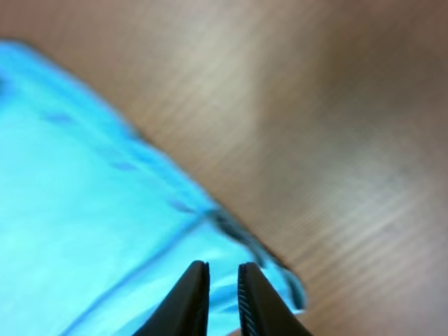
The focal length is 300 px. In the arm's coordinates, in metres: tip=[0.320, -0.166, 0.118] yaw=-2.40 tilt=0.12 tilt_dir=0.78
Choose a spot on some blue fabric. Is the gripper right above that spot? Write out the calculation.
Blue fabric: at (70, 218)
Spot straight below the gripper: (245, 140)
Gap right in the picture ≈ -0.149 m
Gap up in the picture ≈ -0.080 m
Picture right, in the arm's axes = (cos(yaw), sin(yaw)) = (cos(-2.40), sin(-2.40)) = (-0.737, -0.675)
Picture up, in the arm's axes = (-sin(yaw), cos(yaw)) = (0.675, -0.737)
Move = gap right · picture right + gap up · picture up = -0.149 · (-0.737, -0.675) + (-0.080) · (0.675, -0.737) = (0.056, 0.160) m
New position = tip + move = (0.320, -0.166) + (0.056, 0.160) = (0.376, -0.006) m
Distance to move = √(0.056² + 0.160²) = 0.170 m
Lined up (within 0.02 m)? 0.170 ≥ 0.02, so no
